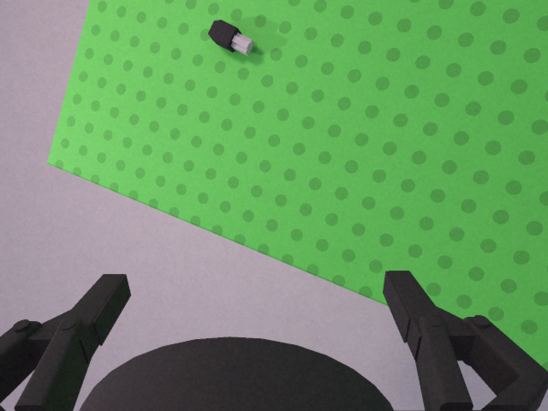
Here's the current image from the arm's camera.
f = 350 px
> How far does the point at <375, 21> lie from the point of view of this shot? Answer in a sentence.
Seen from the camera, the point at <375, 21> lies at a depth of 0.269 m.
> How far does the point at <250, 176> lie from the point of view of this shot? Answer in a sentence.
Seen from the camera, the point at <250, 176> lies at a depth of 0.299 m.
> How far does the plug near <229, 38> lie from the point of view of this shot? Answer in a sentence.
Seen from the camera, the plug near <229, 38> lies at a depth of 0.284 m.
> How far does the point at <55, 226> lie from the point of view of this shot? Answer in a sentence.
Seen from the camera, the point at <55, 226> lies at a depth of 1.466 m.
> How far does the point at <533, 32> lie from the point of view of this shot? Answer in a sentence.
Seen from the camera, the point at <533, 32> lies at a depth of 0.244 m.
